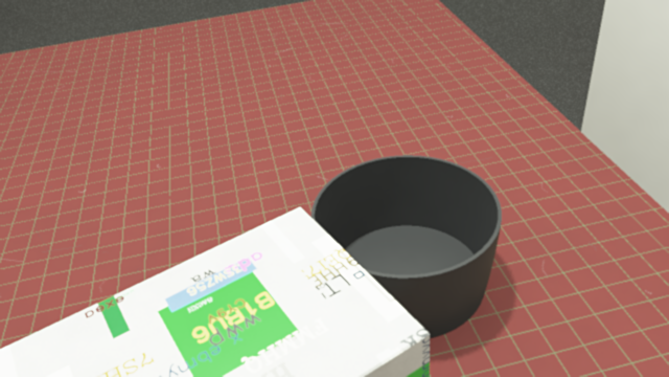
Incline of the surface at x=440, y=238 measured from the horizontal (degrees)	1
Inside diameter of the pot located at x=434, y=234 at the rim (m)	0.110
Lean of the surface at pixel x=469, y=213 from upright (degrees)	6
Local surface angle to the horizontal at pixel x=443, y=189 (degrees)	85
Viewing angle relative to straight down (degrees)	53
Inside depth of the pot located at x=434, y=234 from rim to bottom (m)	0.057
